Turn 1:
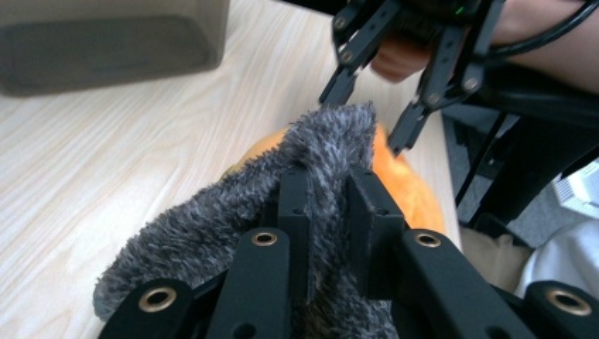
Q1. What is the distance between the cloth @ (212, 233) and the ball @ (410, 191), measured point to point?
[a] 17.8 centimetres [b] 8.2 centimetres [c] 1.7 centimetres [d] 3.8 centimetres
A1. [b] 8.2 centimetres

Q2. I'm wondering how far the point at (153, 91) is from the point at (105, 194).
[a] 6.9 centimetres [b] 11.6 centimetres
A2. [b] 11.6 centimetres

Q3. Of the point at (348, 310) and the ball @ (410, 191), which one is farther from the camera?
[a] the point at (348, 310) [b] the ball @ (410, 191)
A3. [b] the ball @ (410, 191)

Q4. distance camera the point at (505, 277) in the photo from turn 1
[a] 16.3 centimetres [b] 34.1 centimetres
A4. [b] 34.1 centimetres

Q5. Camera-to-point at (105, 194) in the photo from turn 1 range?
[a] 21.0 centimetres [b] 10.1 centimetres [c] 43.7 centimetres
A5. [a] 21.0 centimetres

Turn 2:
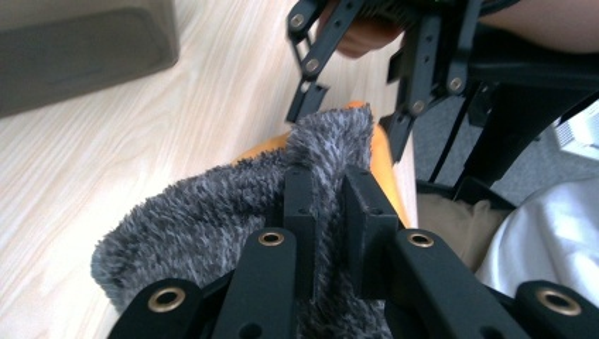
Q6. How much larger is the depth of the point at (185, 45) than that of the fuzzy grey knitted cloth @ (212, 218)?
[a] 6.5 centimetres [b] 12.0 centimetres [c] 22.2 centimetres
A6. [c] 22.2 centimetres

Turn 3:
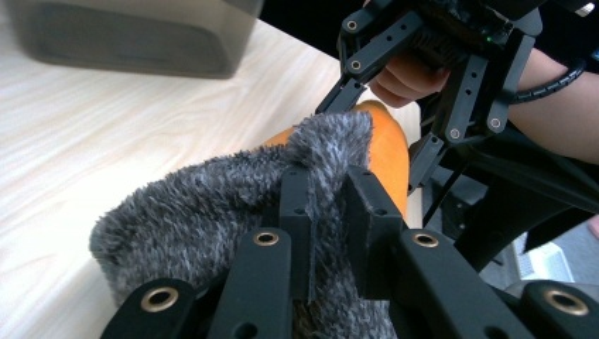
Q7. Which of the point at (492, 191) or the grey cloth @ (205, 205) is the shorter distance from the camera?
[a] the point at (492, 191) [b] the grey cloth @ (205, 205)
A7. [b] the grey cloth @ (205, 205)

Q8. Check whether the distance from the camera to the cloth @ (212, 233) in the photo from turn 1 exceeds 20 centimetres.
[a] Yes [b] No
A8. [b] No

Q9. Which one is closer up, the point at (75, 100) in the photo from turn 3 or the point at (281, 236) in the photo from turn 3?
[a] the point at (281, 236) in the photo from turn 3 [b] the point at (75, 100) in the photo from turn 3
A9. [a] the point at (281, 236) in the photo from turn 3

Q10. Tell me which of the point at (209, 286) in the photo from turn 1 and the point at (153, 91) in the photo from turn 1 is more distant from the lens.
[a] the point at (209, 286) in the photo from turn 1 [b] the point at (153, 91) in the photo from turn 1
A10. [b] the point at (153, 91) in the photo from turn 1

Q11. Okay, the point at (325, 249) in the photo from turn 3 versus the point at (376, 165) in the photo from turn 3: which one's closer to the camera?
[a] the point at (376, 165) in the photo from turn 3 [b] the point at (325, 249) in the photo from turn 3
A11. [b] the point at (325, 249) in the photo from turn 3

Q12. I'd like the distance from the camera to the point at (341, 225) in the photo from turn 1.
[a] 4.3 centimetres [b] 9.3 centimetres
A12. [b] 9.3 centimetres

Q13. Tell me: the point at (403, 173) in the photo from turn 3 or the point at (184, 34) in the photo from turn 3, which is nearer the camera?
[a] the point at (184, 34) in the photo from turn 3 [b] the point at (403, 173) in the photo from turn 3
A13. [b] the point at (403, 173) in the photo from turn 3

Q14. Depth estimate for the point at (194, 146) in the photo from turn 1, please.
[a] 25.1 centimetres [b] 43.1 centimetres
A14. [a] 25.1 centimetres

